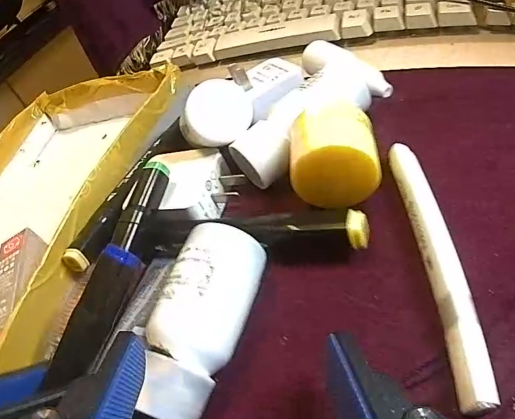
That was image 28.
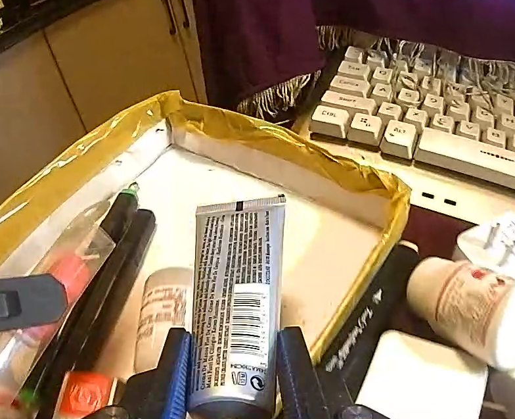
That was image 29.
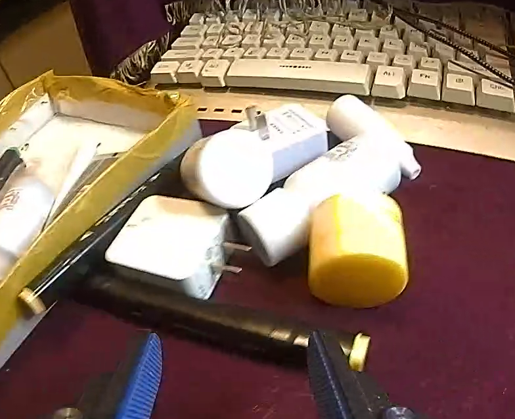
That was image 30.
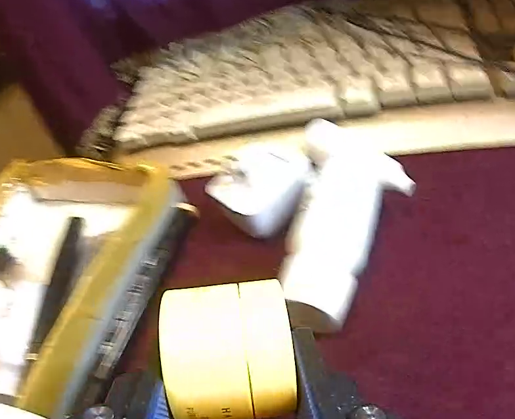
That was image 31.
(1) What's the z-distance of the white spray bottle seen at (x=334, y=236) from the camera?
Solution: About 6.7 inches.
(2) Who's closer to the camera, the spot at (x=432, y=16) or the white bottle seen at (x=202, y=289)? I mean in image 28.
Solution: The white bottle seen at (x=202, y=289).
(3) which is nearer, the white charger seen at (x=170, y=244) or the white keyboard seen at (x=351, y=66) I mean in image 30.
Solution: The white charger.
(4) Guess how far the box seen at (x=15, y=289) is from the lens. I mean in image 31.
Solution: About 8.5 inches.
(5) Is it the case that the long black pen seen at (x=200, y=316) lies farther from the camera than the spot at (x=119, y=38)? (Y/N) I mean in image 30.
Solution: N.
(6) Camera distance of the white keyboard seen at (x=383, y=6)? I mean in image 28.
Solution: About 10.0 inches.
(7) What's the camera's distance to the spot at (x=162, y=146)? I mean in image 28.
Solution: About 10.0 inches.
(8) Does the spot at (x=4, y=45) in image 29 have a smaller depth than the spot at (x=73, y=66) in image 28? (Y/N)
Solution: Y.
